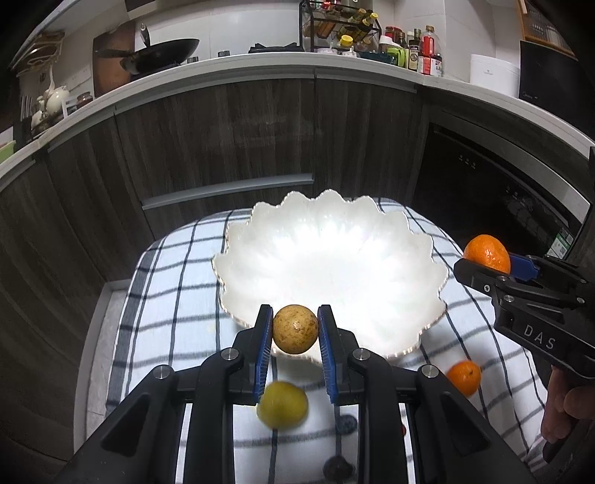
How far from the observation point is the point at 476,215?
0.497 meters

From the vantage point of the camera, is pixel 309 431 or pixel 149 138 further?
pixel 149 138

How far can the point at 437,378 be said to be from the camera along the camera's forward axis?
0.055 metres

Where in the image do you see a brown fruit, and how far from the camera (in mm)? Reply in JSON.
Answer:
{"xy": [296, 328], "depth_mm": 108}

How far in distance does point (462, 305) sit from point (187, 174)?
74.0 centimetres

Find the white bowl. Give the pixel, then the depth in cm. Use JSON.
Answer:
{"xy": [409, 238], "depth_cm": 30.5}

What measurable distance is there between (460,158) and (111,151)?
1.052m

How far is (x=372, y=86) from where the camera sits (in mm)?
524

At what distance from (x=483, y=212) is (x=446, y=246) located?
0.282 m

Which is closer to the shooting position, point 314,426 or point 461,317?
point 314,426

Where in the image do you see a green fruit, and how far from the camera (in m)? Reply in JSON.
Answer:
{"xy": [283, 406], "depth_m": 0.159}

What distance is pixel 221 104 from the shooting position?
1.633 feet

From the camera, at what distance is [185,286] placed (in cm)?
30.5

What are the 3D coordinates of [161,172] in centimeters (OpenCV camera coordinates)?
(-40.5, -24.9, 58.3)

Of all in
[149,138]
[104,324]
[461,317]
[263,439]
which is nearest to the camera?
[263,439]

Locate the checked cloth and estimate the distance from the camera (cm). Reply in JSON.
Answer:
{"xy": [179, 283], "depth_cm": 30.8}

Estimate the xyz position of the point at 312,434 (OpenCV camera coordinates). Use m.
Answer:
(0.017, 0.173, 0.169)

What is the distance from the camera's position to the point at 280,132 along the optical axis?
0.593 meters

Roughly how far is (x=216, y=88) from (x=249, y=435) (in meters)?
0.701

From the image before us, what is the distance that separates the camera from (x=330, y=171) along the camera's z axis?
2.323 feet

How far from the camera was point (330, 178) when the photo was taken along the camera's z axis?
72.5cm
